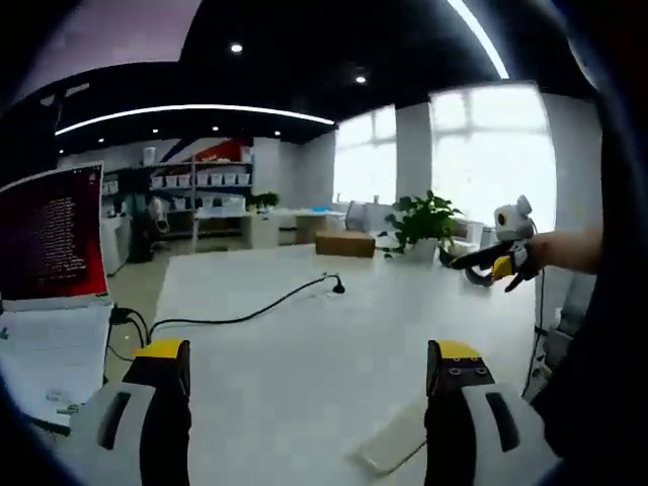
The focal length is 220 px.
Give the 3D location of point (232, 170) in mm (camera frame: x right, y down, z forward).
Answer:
(-2250, -2016, 5240)

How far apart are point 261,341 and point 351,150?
4.302m

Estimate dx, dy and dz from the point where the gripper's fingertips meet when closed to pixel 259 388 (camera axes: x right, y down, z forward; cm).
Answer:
(-8.7, 17.8, 15.5)

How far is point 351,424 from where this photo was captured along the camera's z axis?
0.218 metres

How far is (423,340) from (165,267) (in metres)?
3.497

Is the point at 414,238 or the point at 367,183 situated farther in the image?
the point at 367,183

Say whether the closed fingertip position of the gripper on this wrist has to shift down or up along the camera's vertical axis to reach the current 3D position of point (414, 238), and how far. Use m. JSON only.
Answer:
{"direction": "up", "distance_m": 0.085}

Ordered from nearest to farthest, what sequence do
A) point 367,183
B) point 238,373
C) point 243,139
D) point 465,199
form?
point 238,373 < point 465,199 < point 367,183 < point 243,139

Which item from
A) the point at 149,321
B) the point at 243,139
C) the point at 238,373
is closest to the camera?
the point at 238,373

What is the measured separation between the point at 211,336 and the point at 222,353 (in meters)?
0.065

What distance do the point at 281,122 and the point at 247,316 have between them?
229.25 inches

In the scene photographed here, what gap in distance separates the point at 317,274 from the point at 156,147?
6402 mm

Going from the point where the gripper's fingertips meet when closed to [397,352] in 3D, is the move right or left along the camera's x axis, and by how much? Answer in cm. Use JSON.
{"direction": "right", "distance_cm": 16.9}

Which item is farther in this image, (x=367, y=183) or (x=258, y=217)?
(x=367, y=183)

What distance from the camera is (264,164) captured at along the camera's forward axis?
18.381ft

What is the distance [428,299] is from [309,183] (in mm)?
5264

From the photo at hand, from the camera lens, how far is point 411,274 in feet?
2.709

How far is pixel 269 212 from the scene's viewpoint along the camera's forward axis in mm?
3270

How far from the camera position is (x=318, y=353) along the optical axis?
0.379 metres

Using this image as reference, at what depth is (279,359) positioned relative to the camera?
353mm

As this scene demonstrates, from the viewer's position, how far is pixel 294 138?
5695 mm

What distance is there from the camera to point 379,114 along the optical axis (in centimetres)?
322.8

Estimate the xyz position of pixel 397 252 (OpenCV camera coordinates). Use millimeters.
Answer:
(410, 37, 1021)

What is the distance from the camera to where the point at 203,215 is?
2.918m

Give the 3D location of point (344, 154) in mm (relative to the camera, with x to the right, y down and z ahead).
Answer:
(621, -1940, 4264)

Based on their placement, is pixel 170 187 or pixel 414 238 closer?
pixel 414 238

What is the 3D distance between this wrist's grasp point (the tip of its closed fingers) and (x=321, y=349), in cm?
31.1
